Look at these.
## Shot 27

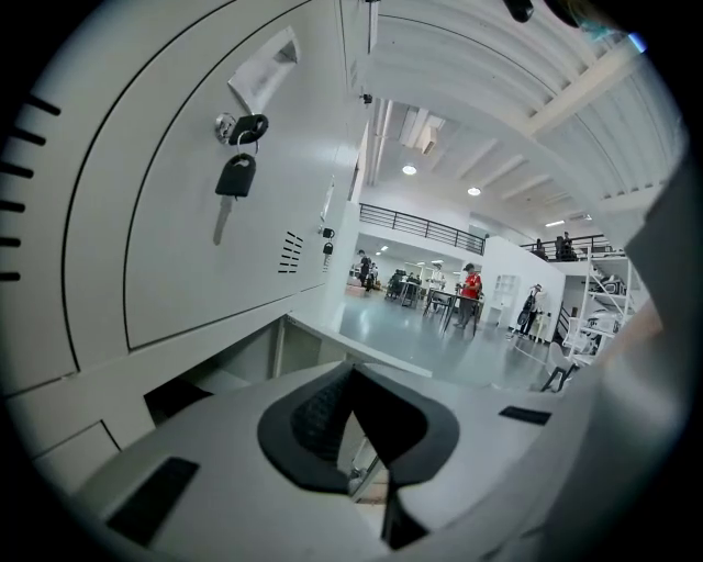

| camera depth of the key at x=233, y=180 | 7.0 centimetres |
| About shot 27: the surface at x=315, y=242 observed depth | 35.9 centimetres |
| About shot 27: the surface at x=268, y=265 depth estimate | 18.7 centimetres |
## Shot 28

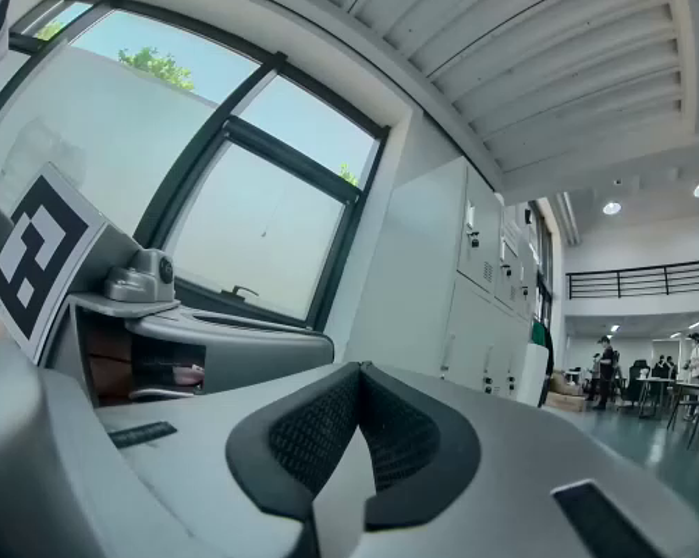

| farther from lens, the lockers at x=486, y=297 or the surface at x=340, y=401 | the lockers at x=486, y=297 |
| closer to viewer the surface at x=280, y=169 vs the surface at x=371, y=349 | the surface at x=371, y=349 |
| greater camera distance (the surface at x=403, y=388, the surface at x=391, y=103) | the surface at x=391, y=103 |
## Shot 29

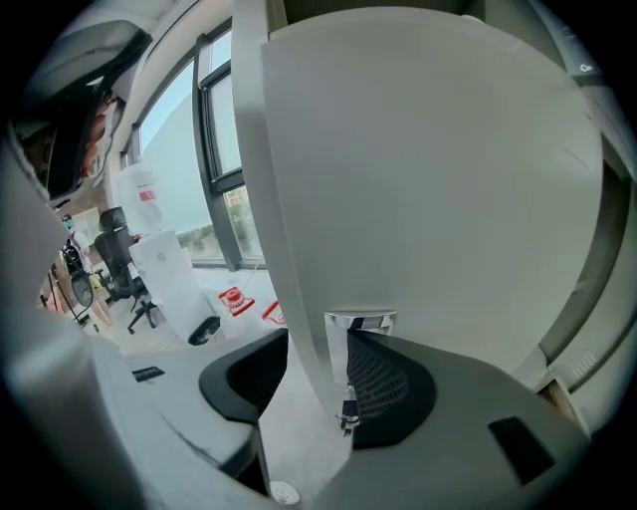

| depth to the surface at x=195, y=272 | 124.8 centimetres |
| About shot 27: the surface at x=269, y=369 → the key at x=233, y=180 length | 35.2 centimetres |
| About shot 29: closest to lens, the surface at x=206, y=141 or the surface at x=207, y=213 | the surface at x=206, y=141 |
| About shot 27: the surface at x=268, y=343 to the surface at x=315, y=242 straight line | 23.3 centimetres |
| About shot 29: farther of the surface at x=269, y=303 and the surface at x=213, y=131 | the surface at x=213, y=131 |
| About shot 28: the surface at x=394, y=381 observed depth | 9.4 centimetres |
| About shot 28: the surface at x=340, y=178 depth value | 113.0 centimetres |
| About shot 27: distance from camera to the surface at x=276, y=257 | 20.1 centimetres |
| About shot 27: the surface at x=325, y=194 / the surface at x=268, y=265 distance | 22.6 centimetres |
